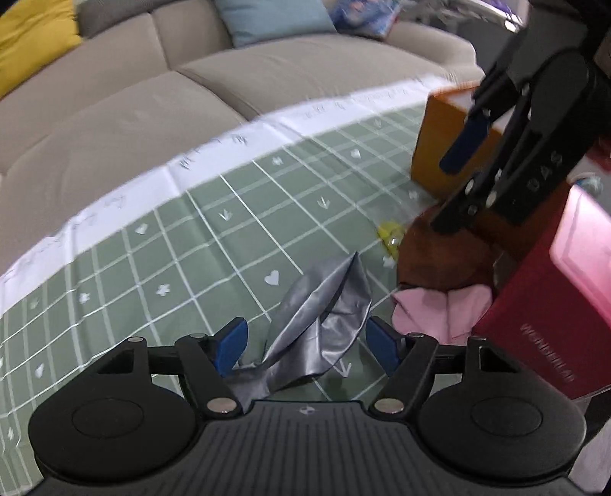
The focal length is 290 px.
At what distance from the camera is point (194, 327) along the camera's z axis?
0.217 m

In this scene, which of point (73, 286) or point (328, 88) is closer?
point (73, 286)

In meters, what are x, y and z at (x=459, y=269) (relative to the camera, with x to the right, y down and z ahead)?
(0.137, 0.014, 0.230)

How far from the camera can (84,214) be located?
0.310 meters

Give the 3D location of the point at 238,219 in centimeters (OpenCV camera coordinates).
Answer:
(-7.1, -3.6, 28.8)

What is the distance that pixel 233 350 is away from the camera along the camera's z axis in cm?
11.7

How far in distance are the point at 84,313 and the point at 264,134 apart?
0.335m

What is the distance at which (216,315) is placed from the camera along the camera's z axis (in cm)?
22.4

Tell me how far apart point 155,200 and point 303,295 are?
23.4 cm

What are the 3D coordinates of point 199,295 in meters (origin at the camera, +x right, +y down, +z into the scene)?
(-0.094, 0.036, 0.235)

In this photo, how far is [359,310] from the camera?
0.223 meters

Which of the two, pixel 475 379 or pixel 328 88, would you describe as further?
pixel 328 88

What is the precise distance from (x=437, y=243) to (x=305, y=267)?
127 millimetres

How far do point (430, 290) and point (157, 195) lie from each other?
325mm

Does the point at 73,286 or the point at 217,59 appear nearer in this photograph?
the point at 73,286

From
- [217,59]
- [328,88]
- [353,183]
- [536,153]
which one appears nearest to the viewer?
[536,153]

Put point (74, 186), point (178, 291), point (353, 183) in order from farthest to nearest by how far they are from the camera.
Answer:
point (74, 186) > point (353, 183) > point (178, 291)

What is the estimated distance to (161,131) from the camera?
424 mm

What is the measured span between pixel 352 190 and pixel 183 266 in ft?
0.642

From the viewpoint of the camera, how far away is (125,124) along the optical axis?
45.7cm

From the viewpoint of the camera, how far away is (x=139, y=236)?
0.916 ft

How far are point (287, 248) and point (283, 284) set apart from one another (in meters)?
0.039

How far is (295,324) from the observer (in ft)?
0.610
